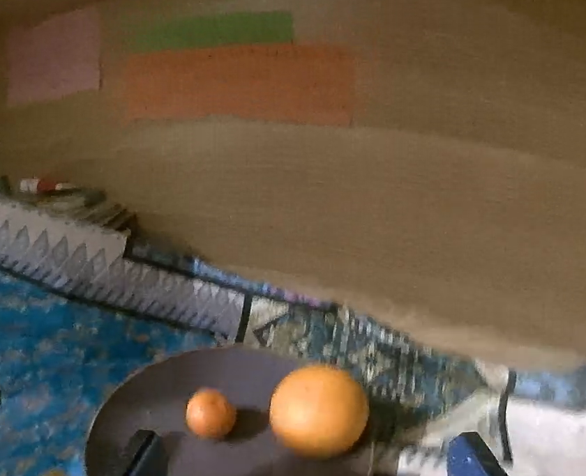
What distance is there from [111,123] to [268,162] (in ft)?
0.543

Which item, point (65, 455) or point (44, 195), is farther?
point (44, 195)

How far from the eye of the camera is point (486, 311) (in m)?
0.329

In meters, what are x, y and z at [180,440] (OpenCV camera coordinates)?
(-0.080, 0.137, 0.268)

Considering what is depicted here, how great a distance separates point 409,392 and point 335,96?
24.6 centimetres

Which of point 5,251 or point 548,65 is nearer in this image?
point 548,65

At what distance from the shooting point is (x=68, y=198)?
15.31 inches

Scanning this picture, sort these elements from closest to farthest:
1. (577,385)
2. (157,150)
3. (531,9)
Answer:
(531,9) → (577,385) → (157,150)

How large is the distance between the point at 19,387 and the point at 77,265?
0.394ft

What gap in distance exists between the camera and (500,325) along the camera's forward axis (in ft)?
1.076

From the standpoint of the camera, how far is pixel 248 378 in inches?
12.76

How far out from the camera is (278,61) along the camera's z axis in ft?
1.031

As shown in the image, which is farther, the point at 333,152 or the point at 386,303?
the point at 386,303

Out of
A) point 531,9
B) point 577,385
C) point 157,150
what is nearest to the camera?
point 531,9

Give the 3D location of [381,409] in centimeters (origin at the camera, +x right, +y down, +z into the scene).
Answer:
(7.1, 13.4, 31.7)

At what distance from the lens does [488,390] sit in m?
0.310

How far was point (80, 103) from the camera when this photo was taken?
0.384 m

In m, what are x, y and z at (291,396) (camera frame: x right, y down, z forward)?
(-0.001, 0.099, 0.257)

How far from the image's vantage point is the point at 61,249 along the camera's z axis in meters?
0.315

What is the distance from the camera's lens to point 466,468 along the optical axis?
0.280ft

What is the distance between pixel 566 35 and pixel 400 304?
0.259 meters

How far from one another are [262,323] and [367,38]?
0.822ft

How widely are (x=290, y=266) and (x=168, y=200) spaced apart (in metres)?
0.131
